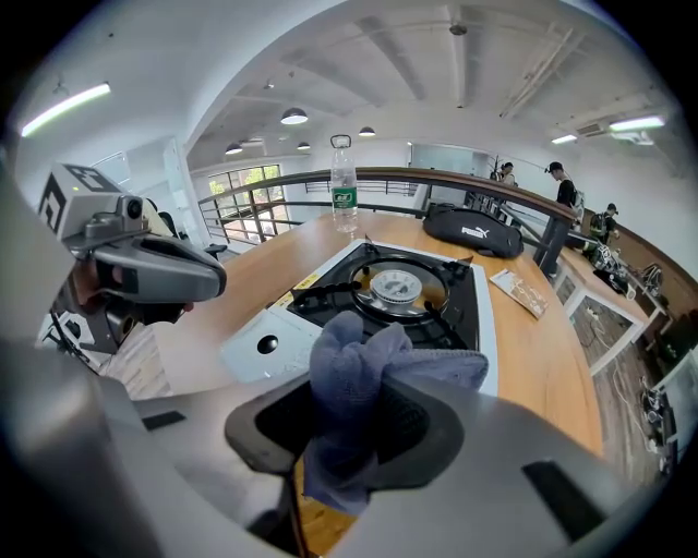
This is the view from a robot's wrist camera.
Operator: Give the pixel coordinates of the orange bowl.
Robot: There isn't an orange bowl in this view.
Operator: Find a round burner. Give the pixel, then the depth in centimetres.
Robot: (398, 287), 22 cm
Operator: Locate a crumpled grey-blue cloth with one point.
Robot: (354, 366)
